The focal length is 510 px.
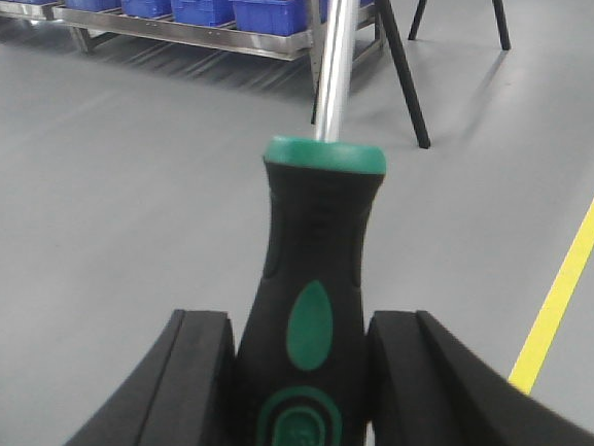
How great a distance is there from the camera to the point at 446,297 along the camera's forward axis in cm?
147.4

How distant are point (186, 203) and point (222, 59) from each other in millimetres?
1420

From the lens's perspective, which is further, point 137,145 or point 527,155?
point 137,145

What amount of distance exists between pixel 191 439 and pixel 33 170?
103.02 inches

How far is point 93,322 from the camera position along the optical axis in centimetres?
160.8

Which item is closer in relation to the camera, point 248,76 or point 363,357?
point 363,357

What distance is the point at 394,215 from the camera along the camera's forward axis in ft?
5.800

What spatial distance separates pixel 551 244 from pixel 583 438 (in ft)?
5.489

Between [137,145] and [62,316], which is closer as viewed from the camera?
[62,316]

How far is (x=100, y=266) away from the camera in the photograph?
1.803 meters

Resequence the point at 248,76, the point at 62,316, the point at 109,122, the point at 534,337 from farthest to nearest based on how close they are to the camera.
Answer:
the point at 248,76 → the point at 109,122 → the point at 62,316 → the point at 534,337

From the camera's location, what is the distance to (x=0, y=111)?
2.960 m

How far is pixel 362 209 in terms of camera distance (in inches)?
4.12

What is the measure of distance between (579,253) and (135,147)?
74.06 inches

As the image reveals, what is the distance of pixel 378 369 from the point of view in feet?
0.342

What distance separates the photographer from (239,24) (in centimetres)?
237.8

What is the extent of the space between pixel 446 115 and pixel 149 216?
4.343ft

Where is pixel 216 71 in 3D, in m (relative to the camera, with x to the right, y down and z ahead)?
(-0.469, -0.887, 2.971)

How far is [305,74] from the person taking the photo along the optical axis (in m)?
2.744

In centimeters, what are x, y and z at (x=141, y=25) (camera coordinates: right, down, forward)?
(-84.0, -107.1, 275.7)

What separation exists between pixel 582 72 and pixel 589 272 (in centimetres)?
131.0

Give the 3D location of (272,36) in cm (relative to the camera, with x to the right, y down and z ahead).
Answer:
(-11.1, -83.6, 226.9)

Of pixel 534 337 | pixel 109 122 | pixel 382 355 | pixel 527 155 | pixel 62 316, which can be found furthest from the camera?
pixel 109 122
